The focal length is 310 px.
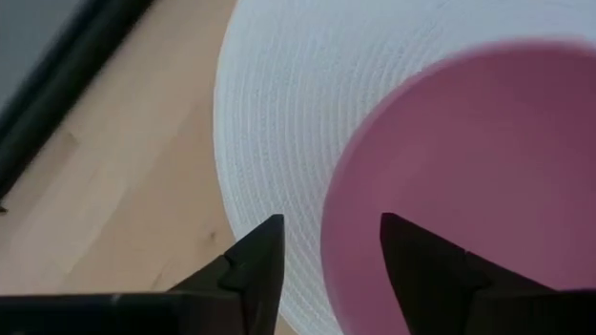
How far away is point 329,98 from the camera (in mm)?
185

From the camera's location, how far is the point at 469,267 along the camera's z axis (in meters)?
0.066

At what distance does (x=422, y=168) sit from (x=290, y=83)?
92 mm

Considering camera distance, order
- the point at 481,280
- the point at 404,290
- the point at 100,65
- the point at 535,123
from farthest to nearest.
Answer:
the point at 100,65 > the point at 535,123 > the point at 404,290 > the point at 481,280

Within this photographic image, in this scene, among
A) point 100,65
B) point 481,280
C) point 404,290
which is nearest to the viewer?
point 481,280

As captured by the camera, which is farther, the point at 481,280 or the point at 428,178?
the point at 428,178

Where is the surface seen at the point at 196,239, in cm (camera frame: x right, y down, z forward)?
(-6.4, 4.5, 19.5)

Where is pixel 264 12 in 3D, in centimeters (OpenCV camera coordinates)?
(-2.0, -9.2, 18.4)

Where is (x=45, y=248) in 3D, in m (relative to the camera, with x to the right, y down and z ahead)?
(-0.169, 0.054, 0.205)

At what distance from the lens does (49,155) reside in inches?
8.00

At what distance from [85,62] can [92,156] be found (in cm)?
5.8

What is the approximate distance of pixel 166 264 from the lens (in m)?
0.197

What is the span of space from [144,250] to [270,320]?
0.150 m

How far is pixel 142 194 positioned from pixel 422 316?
0.181 m

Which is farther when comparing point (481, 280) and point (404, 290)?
point (404, 290)

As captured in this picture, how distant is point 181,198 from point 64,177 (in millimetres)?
80

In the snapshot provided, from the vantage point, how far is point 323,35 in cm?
18.5

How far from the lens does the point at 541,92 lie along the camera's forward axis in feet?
0.538

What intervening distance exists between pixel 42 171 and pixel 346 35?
21.5cm

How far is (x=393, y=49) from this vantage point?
0.180 m

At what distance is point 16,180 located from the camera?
207 mm

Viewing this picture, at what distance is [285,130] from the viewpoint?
0.187 meters

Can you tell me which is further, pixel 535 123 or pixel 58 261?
pixel 58 261
